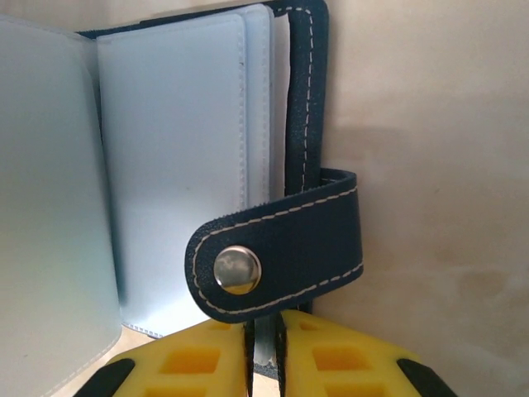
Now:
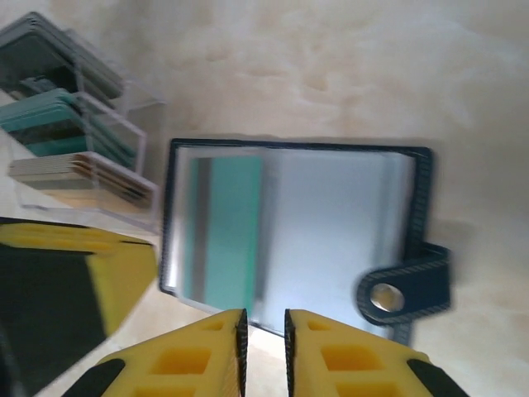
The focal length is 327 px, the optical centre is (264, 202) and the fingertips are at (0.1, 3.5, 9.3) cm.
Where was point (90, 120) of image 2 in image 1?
out of view
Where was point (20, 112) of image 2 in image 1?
out of view
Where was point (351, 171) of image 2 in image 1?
[197, 55]
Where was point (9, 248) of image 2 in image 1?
out of view
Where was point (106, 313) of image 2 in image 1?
out of view
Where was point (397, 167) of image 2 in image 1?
[257, 30]
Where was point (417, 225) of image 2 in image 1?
[309, 140]
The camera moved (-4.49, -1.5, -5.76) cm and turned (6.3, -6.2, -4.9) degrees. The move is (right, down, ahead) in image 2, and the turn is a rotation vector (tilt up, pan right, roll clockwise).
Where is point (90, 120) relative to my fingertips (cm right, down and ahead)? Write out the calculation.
Match in image 1: out of view, so can't triangulate
Depth ~ 18.4 cm
Right of the camera = (x - centre x) * depth / focal length = (90 - 264) * 18.4 / 327 = -9.8 cm
Down from the camera = (y - centre y) * depth / focal length = (120 - 202) * 18.4 / 327 = -4.6 cm
Offset = (right, down, depth) - fingertips = (-9.8, -4.6, 18.4) - (0.1, 3.5, 9.3) = (-9.9, -8.1, 9.1) cm
If I closed now, would that point be between the fingertips? no
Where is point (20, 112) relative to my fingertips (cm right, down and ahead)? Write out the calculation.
Match in image 1: out of view, so can't triangulate
Depth ~ 19.9 cm
Right of the camera ~ -15.1 cm
Down from the camera ~ -5.6 cm
Offset = (right, down, depth) - fingertips = (-15.1, -5.6, 19.9) - (0.1, 3.5, 9.3) = (-15.2, -9.1, 10.6) cm
If I closed now, would that point be between the fingertips? no
